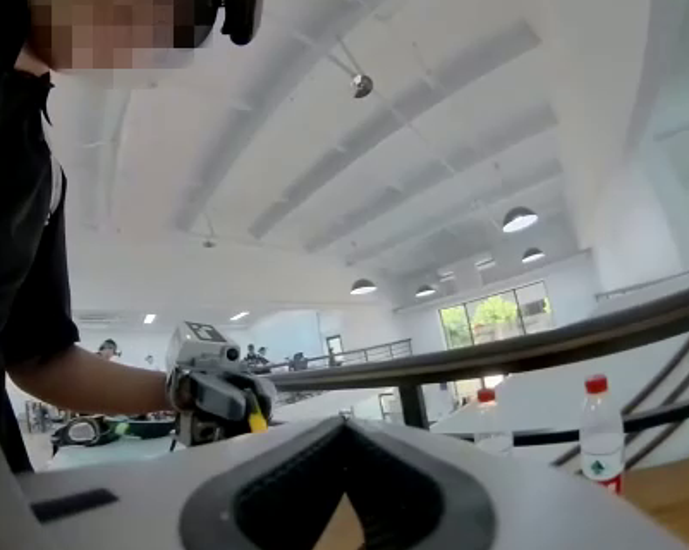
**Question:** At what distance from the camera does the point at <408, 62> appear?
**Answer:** Roughly 2.428 m.

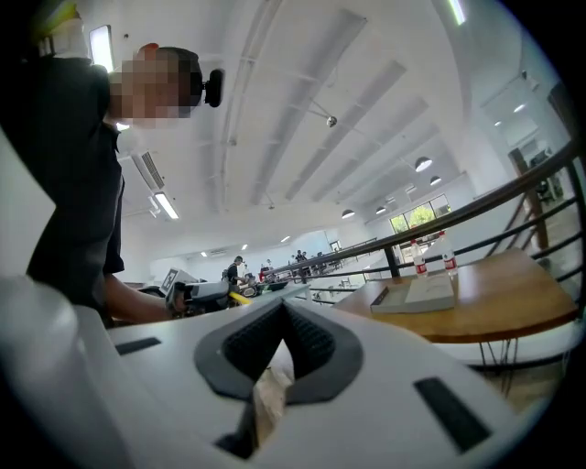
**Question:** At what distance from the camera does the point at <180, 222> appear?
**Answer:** Roughly 3.871 m.

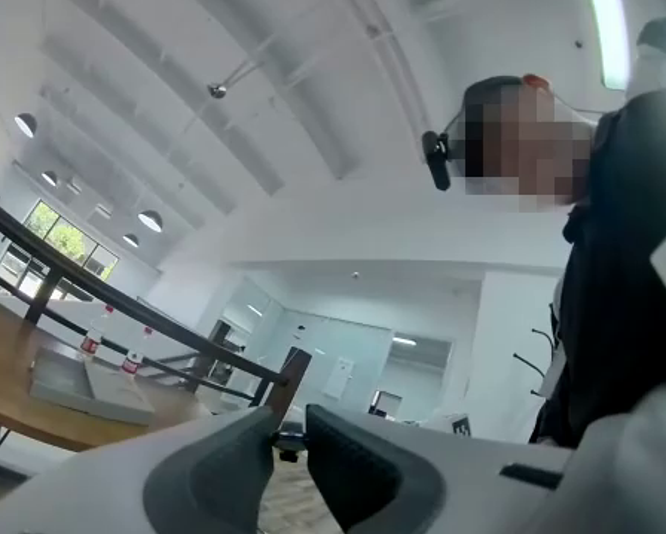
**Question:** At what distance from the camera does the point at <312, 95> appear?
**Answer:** Roughly 2.405 m.

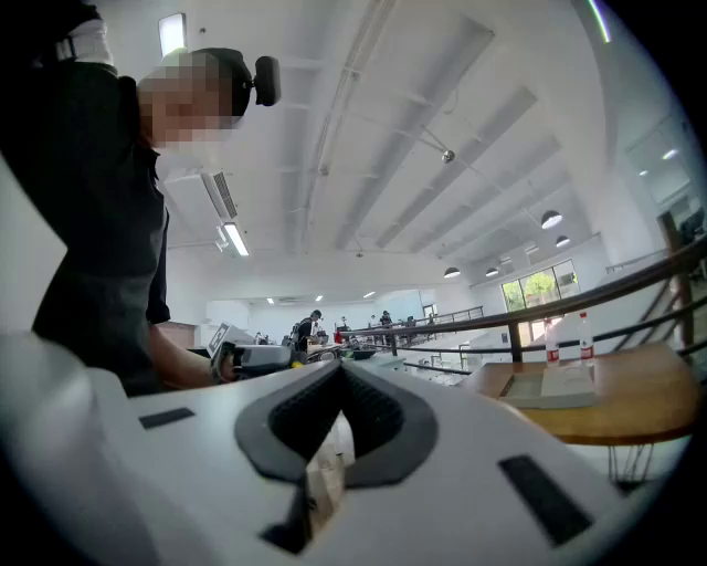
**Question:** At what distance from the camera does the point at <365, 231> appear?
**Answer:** Roughly 4.634 m.

